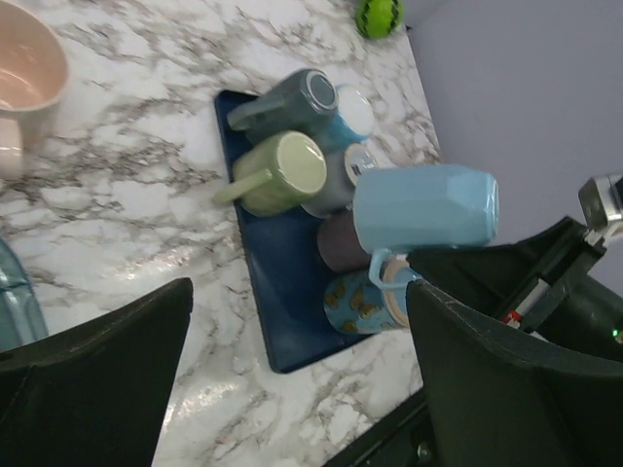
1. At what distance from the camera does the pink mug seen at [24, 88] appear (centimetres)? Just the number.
34.1
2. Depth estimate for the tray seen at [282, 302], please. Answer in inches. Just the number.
19.0
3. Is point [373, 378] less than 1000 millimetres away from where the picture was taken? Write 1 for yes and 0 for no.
1
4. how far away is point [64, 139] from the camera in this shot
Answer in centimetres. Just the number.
36.0
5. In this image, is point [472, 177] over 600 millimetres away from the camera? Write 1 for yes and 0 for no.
0
